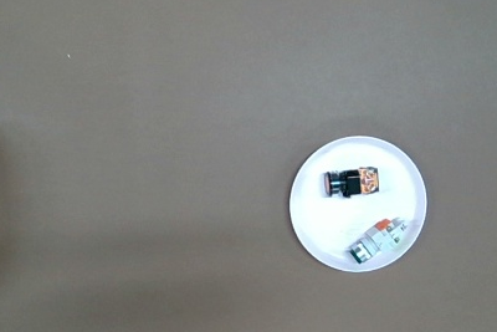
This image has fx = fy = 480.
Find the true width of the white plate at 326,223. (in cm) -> 18.6 centimeters
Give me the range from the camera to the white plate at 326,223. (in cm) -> 66.4 centimeters
